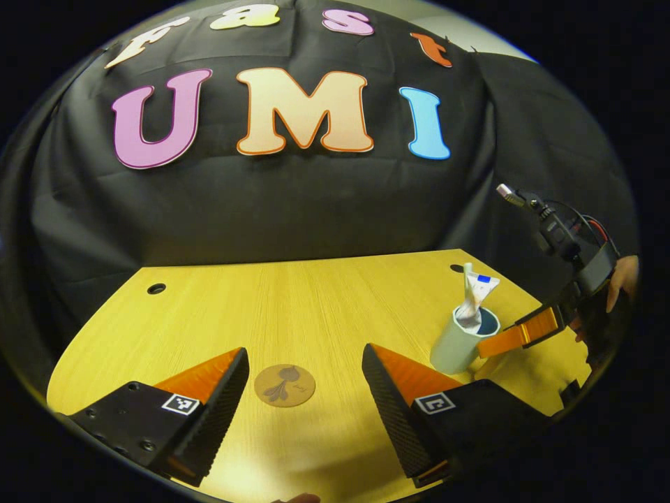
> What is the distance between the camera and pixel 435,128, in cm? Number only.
53.6
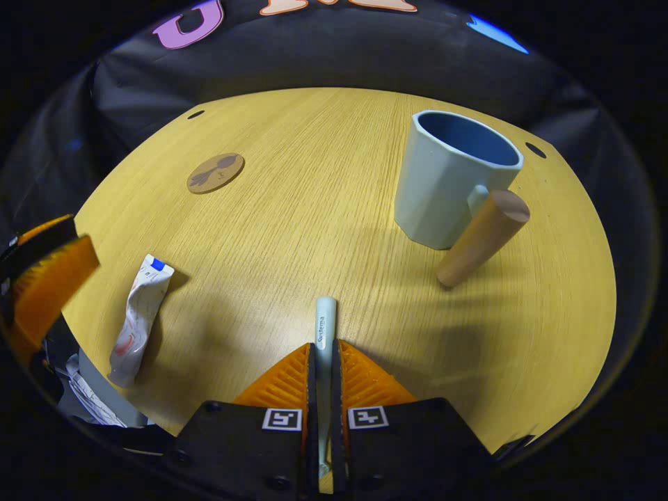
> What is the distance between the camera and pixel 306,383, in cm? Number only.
9.0
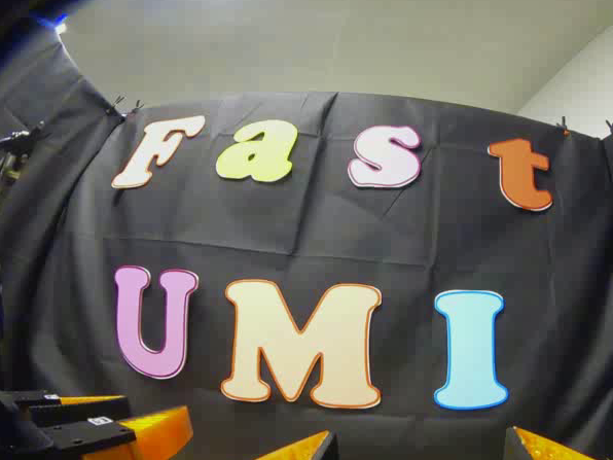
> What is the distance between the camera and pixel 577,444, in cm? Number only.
42.2
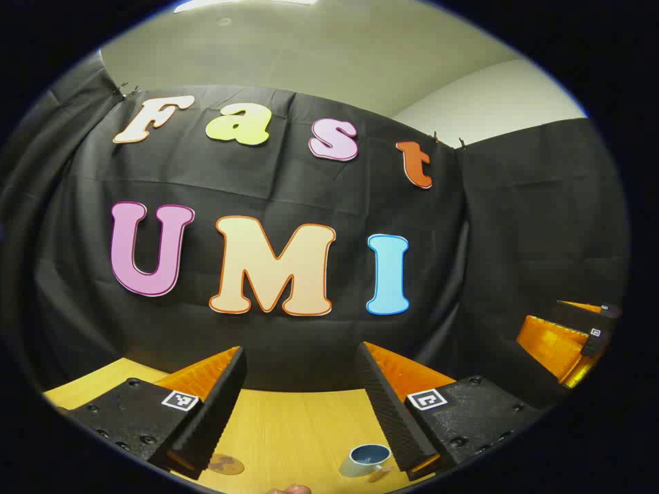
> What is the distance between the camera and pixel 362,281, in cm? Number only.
64.0
